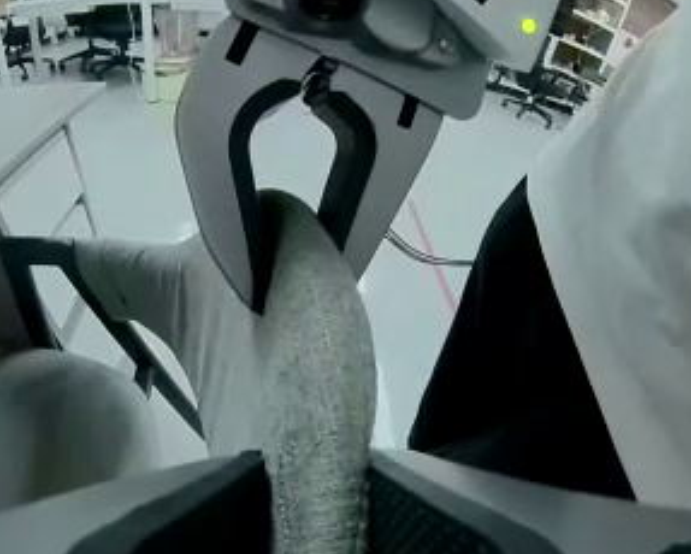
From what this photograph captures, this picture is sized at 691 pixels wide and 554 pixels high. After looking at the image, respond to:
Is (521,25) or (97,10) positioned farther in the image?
(97,10)

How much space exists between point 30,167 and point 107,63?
3228 mm

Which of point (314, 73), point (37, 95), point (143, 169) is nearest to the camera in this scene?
point (314, 73)

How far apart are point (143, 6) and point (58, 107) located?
7.054 feet

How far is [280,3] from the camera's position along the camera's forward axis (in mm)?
93

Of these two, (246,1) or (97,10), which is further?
(97,10)

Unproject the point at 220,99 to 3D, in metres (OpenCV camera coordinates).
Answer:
(-0.040, -0.059, 0.108)

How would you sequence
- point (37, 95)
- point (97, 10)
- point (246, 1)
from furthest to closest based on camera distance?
point (97, 10), point (37, 95), point (246, 1)

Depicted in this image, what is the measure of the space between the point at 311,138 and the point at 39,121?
1.872 m

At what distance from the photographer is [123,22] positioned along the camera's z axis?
6.781ft

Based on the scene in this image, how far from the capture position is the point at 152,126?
6.500ft

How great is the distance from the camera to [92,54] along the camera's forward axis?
2591 millimetres

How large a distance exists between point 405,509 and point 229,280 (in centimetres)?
9.6

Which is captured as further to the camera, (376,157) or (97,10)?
(97,10)

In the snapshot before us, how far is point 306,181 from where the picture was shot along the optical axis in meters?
1.799

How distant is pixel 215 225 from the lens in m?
0.121

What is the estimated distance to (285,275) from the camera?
12.5 centimetres

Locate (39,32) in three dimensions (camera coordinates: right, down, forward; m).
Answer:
(-2.532, -2.112, 2.065)

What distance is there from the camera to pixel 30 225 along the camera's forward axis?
0.387m

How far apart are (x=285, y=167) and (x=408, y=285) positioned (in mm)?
922

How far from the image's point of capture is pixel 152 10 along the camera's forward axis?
182.0 centimetres

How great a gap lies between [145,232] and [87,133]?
1.113m

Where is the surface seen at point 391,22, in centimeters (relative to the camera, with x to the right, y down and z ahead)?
(1.7, -8.3, 10.4)
